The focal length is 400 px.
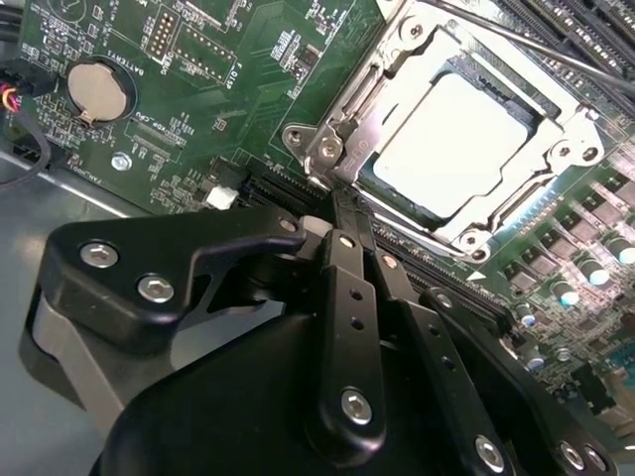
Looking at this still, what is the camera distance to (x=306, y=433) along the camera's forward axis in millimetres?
62

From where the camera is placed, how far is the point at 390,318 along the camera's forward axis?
0.336 ft

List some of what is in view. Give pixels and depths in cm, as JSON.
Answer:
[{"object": "coin battery", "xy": [99, 89], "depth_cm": 13.4}, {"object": "thin locking lever rod", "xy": [535, 48], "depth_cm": 12.5}, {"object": "cpu cover", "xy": [391, 62], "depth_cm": 12.6}]

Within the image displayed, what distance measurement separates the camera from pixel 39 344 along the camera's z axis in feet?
0.245

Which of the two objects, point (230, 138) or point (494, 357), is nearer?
point (494, 357)

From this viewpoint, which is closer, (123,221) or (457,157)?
(123,221)

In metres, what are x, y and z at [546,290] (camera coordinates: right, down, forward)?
(0.106, 0.025, 0.180)

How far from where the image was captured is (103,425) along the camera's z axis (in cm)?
6.4

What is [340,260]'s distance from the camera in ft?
0.353

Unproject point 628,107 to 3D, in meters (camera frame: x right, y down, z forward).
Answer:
(0.106, -0.044, 0.132)

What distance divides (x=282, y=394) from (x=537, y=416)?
0.058 m

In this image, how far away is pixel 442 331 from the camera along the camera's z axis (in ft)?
0.312

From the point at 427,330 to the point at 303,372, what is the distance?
0.034 metres

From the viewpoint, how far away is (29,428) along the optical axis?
0.800 feet

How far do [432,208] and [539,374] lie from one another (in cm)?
13.1

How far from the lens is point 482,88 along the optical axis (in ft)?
0.421

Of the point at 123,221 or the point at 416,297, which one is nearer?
the point at 123,221

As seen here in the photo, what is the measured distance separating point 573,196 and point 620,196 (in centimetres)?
1.5
